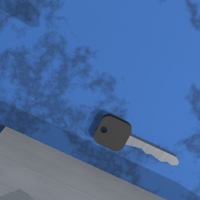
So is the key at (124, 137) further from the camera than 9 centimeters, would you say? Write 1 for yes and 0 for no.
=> 1
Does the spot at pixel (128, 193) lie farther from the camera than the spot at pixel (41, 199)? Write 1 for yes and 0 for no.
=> 1
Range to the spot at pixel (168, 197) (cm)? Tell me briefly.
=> 23.2 centimeters or so.
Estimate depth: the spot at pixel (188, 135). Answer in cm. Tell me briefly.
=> The depth is 21.8 centimeters.
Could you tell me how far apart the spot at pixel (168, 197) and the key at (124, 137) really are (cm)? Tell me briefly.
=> Around 5.0 centimeters, point to point.
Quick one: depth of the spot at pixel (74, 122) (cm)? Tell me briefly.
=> It's about 22.1 centimeters away.
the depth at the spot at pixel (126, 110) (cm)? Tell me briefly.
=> It's 21.6 centimeters away.
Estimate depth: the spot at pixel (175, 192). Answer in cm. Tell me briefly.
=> Depth: 23.1 centimeters.
